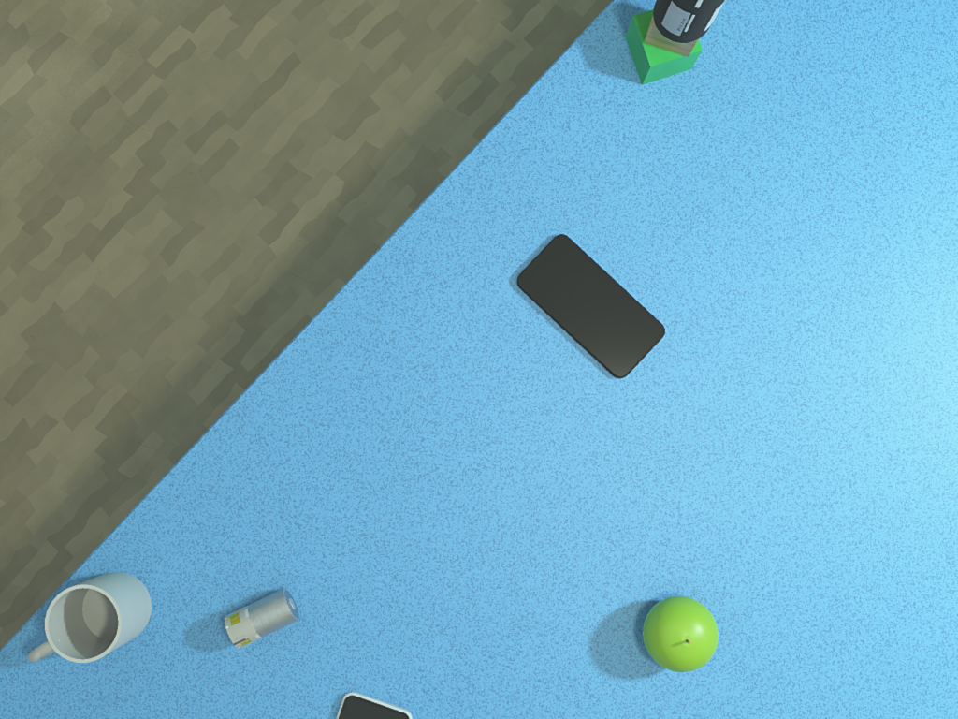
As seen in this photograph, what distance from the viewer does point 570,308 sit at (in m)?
1.00

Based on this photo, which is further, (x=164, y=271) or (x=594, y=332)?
(x=164, y=271)

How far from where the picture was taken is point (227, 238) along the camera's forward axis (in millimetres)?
1674

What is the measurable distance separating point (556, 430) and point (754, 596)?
0.809 feet

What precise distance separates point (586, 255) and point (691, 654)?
383mm

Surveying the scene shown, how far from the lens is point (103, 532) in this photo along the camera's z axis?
5.391ft

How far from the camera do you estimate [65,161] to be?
168.3 centimetres

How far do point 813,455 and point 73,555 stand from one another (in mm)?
1179

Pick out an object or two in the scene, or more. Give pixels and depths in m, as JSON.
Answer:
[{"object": "battery", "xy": [261, 618], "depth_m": 0.956}]

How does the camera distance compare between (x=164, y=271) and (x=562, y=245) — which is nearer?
(x=562, y=245)

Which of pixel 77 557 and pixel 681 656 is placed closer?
pixel 681 656

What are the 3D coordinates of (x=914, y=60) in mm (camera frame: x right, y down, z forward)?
(431, -296, 1025)

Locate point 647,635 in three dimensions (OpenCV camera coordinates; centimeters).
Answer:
(15.4, 25.1, 94.5)

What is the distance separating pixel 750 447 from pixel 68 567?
1.14m

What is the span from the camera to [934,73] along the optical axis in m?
1.02

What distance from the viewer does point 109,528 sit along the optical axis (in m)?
1.64

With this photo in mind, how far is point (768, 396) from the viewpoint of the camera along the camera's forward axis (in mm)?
1003

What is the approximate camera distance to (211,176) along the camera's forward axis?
168.1cm
